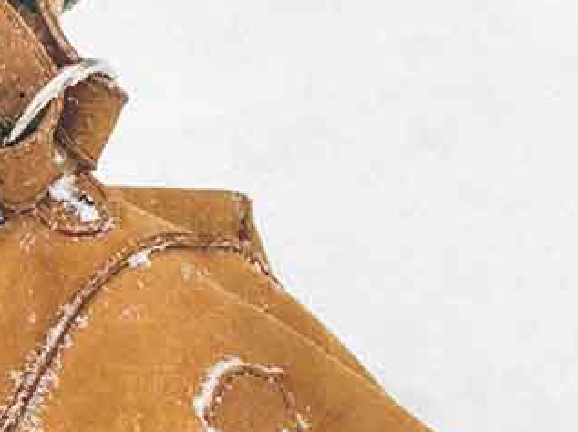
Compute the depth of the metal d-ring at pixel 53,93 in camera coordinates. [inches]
~34.5 inches

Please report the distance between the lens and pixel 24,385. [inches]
~34.4 inches

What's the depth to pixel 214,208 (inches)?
~37.9 inches

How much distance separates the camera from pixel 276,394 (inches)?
~35.0 inches

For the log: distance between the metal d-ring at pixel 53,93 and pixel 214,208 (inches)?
~4.6 inches

